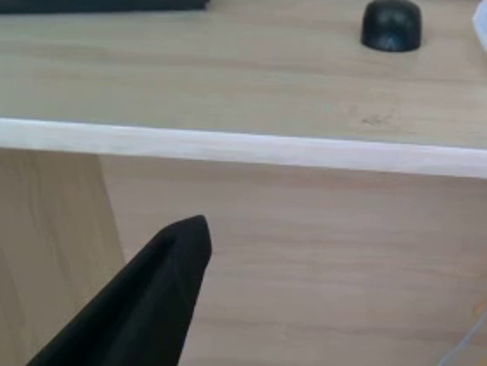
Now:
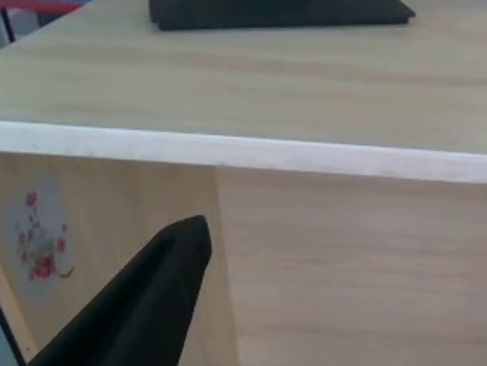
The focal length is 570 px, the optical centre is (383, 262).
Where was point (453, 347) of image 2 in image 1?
[355, 337]
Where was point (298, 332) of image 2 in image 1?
[201, 319]
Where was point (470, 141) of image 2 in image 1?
[154, 114]
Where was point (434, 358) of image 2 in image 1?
[338, 347]
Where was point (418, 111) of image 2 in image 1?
[132, 88]
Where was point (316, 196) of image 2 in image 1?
[197, 184]
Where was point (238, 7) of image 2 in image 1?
out of view
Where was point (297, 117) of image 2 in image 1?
[2, 92]
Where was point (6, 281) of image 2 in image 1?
out of view
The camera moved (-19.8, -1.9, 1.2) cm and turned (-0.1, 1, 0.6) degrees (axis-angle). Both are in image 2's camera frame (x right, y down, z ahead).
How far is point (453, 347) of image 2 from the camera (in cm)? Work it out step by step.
Same point in image 1: (355, 337)
Lens distortion: small
Corrected for the turn = (355, 337) rotated by (0.1, -1, -0.6) degrees = (346, 336)
Disparity in x = 346 - 453 = -107 px
Pixels from centre = 346 - 383 = -37 px
Depth = (focal length × move right - pixels from centre × move ahead) / disparity = (570 × (-19.8) - (-37) × 1.2) / (-107) = (-11286 - (-44.4)) / (-107) = -11241.6 / (-107) = 105.1 cm
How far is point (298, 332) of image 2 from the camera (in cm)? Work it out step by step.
Same point in image 1: (201, 319)
Lens distortion: small
Corrected for the turn = (201, 319) rotated by (0.1, -1, -0.6) degrees = (191, 320)
Disparity in x = 191 - 298 = -107 px
Pixels from centre = 191 - 383 = -192 px
Depth = (focal length × move right - pixels from centre × move ahead) / disparity = (570 × (-19.8) - (-192) × 1.2) / (-107) = (-11286 - (-230.4)) / (-107) = -11055.6 / (-107) = 103.3 cm
